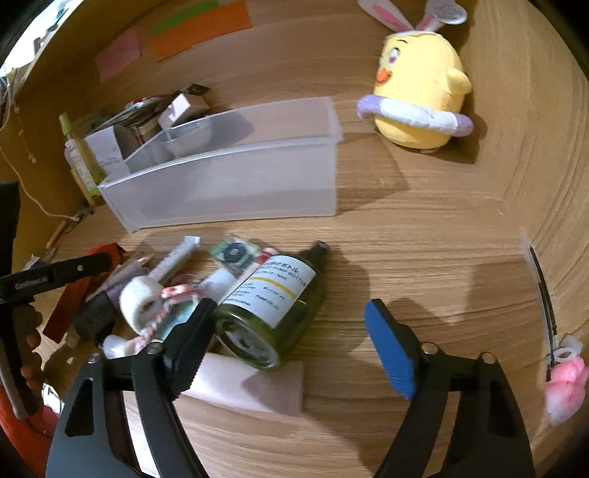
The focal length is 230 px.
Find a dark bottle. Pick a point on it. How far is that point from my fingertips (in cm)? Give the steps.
Where the fingertips would meet: at (292, 307), depth ≈ 12.9 cm
Dark bottle: at (262, 321), depth ≈ 9.6 cm
Forward = object depth - fingertip depth = 9.6 - 12.9 = -3.3 cm
Right of the fingertips ≈ -1.3 cm
Down from the fingertips ≈ -0.3 cm
Distance = √(forward² + right² + down²) = √((-3.3)² + (-1.3)² + (-0.3)²) = 3.6 cm
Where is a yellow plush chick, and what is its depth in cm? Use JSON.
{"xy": [420, 73], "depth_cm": 16.8}
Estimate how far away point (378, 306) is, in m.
0.100
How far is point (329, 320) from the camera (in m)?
0.133
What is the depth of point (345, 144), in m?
0.299
